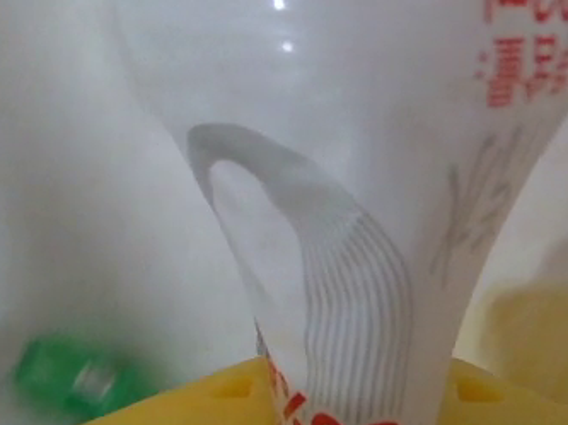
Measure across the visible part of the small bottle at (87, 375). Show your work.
True span ≈ 6.5 cm
Edges: (72, 417), (97, 348)
Span in the image = √((97 - 72)² + (417 - 348)²) = 73 px
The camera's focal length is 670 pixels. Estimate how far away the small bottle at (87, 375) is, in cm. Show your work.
Distance from the camera = focal length · true span / span in the image = 670 · 6.5 / 73 = 59.7 cm
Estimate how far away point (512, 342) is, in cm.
45.6
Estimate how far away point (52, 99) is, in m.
0.593
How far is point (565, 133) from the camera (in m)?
0.549
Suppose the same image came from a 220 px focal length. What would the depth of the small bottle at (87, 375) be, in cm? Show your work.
Distance from the camera = focal length · true span / span in the image = 220 · 6.5 / 73 = 19.6 cm
